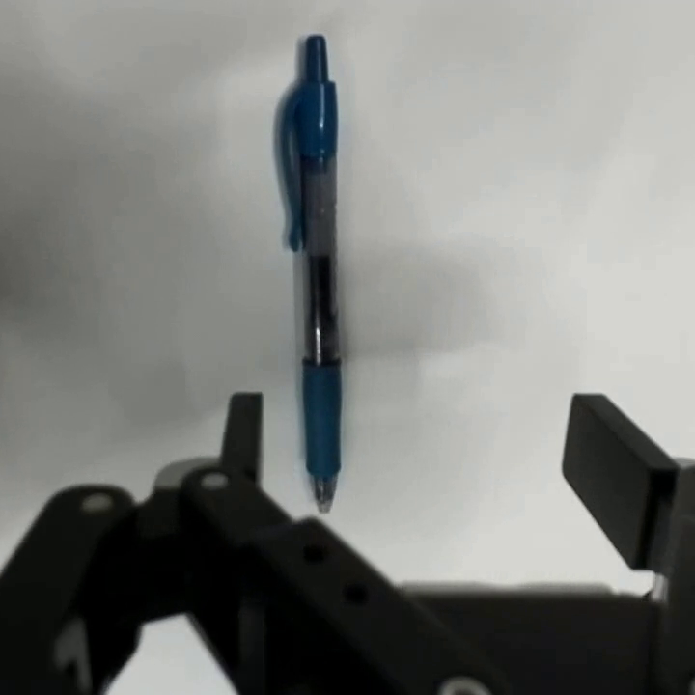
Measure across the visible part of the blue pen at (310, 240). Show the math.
Real span ≈ 13.7 cm
Endpoints: (307, 39), (315, 497)
Apparent span = √((315 - 307)² + (497 - 39)²) = 458 px
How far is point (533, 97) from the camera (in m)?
0.200
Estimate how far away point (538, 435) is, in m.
0.247
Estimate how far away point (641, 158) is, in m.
0.214
